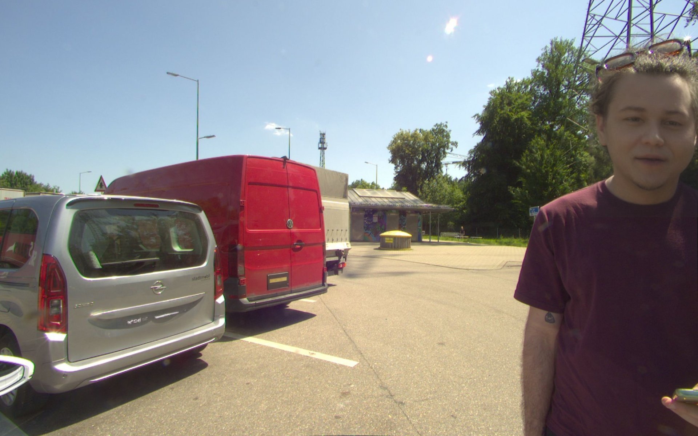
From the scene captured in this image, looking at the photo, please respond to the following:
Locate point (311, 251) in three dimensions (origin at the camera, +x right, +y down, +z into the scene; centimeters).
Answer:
(-62, 42, 593)

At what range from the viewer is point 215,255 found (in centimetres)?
399

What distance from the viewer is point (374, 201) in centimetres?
2921

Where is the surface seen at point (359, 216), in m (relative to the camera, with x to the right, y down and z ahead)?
(0.82, -0.67, 29.19)

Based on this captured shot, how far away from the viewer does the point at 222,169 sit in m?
5.19

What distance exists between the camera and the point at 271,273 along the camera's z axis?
5214mm

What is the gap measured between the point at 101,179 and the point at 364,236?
18.3 meters

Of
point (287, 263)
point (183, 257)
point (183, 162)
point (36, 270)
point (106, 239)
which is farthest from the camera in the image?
point (183, 162)

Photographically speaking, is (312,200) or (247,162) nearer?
(247,162)

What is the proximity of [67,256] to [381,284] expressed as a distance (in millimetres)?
7558

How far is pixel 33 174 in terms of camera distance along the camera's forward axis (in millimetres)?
69711

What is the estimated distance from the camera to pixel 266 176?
523 centimetres

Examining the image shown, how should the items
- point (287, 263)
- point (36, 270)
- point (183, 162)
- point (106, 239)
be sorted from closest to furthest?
1. point (36, 270)
2. point (106, 239)
3. point (287, 263)
4. point (183, 162)

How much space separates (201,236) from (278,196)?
1744 mm

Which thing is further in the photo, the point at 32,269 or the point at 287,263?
the point at 287,263

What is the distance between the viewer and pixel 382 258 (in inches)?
676

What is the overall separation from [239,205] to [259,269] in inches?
35.5

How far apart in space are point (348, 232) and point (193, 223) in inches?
230

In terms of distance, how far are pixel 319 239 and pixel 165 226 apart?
251 centimetres

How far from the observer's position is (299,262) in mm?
5662

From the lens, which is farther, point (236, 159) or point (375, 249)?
point (375, 249)

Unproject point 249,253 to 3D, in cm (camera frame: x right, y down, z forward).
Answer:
(-138, 38, 495)

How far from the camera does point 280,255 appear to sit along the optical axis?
5364 mm
